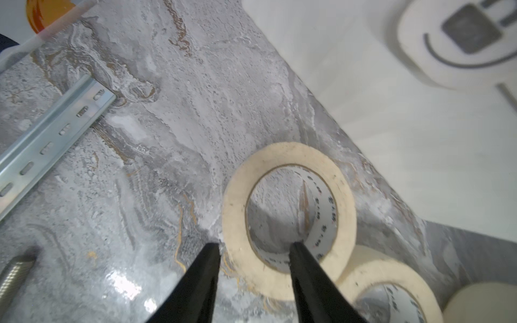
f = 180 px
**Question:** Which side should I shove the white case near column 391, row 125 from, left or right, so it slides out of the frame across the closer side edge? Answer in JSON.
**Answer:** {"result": "left"}

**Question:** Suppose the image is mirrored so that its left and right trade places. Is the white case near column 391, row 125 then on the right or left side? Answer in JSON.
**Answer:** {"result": "left"}

